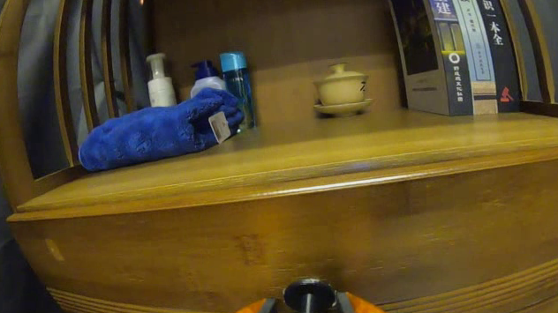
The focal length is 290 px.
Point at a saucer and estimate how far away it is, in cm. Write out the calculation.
Pixel: (344, 108)
Edge pixels: (316, 110), (368, 106)
Size in the image = sqrt((368 - 316)^2 + (110 - 106)^2) = 52 px
True size ≈ 7.4 cm
Distance = focal length * true size / size in the image = 290 * 7.4 / 52 = 41.3 cm
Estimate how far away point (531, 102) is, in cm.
23.8
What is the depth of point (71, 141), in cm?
25.2
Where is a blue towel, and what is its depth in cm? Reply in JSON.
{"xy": [155, 133], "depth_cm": 24.3}
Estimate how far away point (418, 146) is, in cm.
15.5
